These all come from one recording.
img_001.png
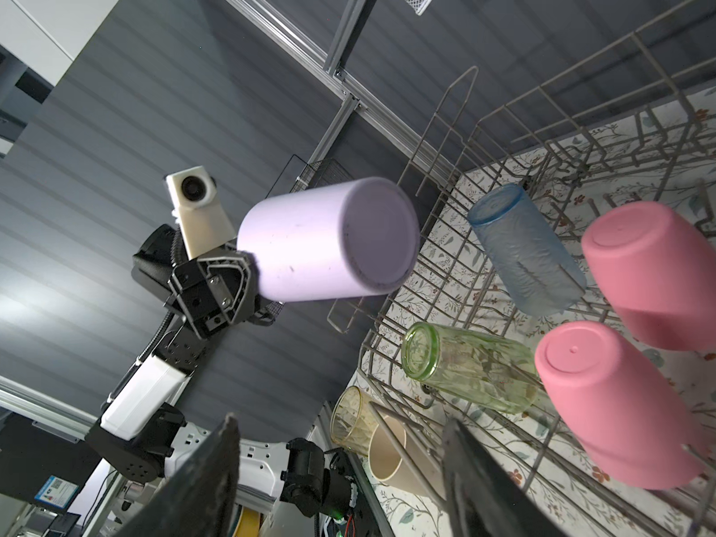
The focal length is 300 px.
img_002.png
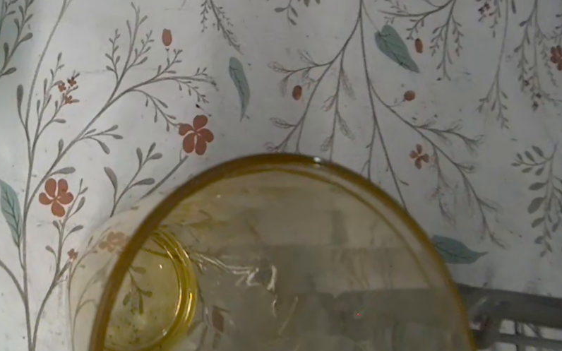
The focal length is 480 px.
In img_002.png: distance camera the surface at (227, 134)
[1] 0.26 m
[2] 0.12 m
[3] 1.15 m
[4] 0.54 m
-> 1
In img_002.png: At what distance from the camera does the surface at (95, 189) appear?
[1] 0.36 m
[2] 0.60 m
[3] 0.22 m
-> 3
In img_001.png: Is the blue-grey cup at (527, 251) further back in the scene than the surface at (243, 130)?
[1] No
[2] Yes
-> 1
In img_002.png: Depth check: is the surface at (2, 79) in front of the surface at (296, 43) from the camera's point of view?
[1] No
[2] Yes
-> 2
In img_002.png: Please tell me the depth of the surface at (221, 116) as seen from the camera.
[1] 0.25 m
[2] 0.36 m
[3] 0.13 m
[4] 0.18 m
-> 1
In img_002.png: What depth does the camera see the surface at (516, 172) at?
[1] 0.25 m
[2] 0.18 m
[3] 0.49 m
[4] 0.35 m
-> 4
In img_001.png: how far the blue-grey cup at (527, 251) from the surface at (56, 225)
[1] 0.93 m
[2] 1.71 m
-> 1
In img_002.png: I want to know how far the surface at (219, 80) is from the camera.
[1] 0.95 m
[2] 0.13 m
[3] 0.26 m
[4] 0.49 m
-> 3
